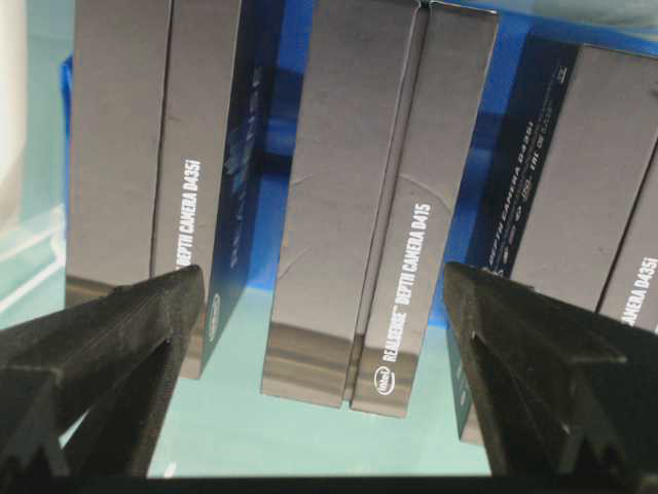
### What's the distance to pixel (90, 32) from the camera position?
19.9 centimeters

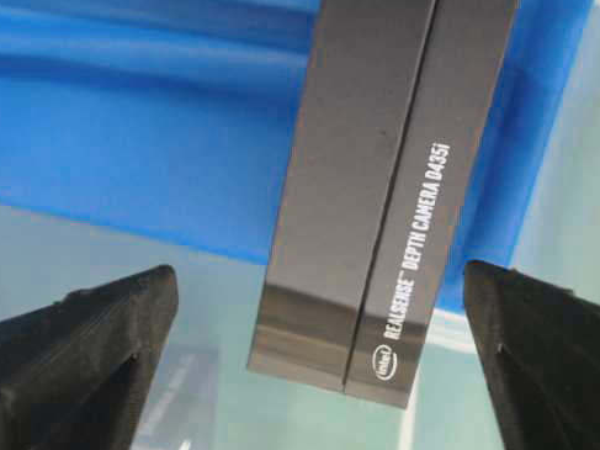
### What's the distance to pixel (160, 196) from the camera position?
33.4 centimeters

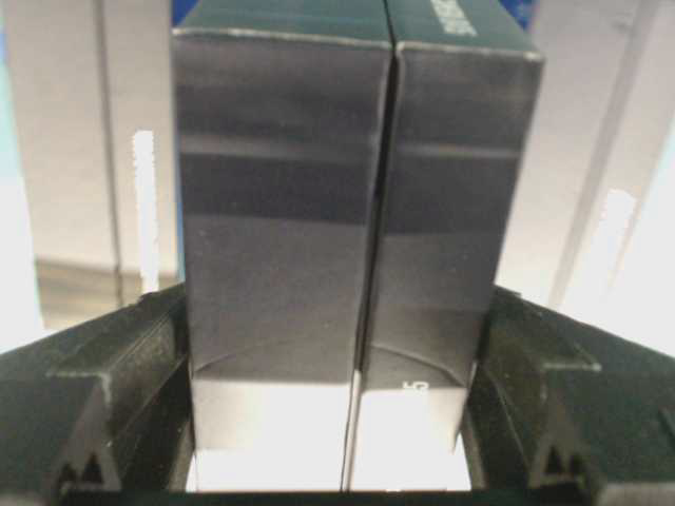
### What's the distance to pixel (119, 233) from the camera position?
23.1 centimeters

